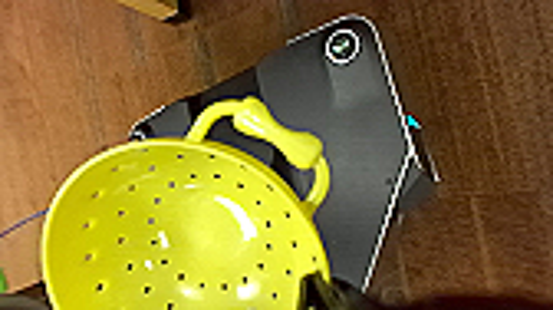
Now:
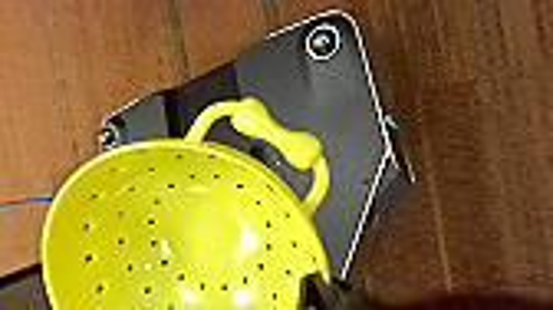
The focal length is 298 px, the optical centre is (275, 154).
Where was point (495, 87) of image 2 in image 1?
out of view
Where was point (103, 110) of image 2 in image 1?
hidden
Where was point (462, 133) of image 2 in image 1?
[525, 243]
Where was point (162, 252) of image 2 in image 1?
moved
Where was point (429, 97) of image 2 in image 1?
[487, 204]
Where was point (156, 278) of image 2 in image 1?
moved
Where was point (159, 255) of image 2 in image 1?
moved
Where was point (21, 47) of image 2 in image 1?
[63, 112]
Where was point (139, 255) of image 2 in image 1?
moved
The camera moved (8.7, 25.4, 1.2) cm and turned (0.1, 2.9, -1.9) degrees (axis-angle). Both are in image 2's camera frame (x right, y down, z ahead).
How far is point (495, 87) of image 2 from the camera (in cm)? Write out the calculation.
Match in image 1: out of view, so can't triangulate
Estimated depth ≈ 61.6 cm
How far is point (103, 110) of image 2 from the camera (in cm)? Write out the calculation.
Match in image 1: hidden, so can't triangulate
Estimated depth ≈ 111.5 cm
